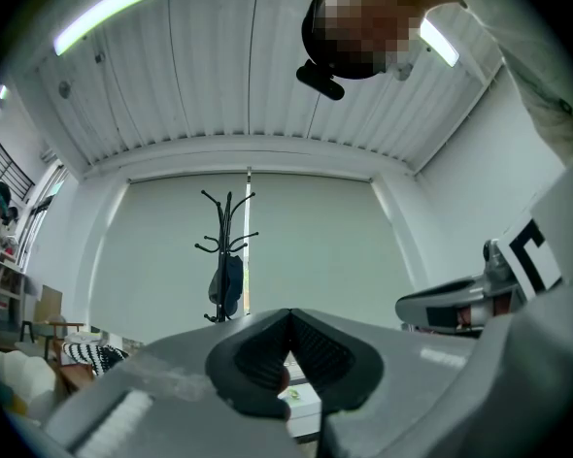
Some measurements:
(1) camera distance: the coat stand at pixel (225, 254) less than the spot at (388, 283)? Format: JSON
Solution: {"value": true}
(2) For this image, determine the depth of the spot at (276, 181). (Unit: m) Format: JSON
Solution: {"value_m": 1.64}
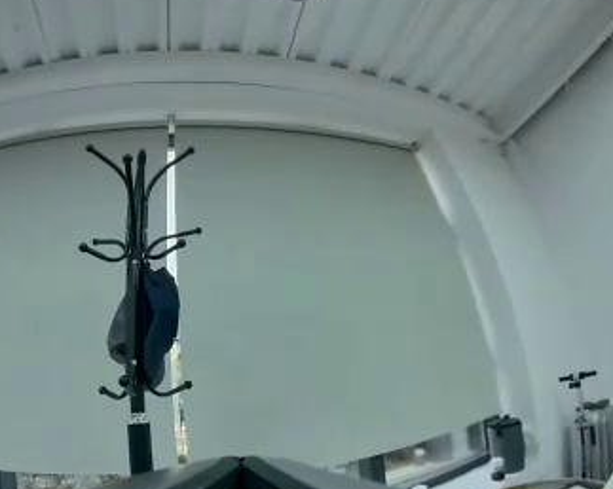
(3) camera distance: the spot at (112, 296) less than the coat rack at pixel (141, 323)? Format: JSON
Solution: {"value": false}
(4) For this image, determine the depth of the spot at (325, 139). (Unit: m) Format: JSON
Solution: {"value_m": 1.90}
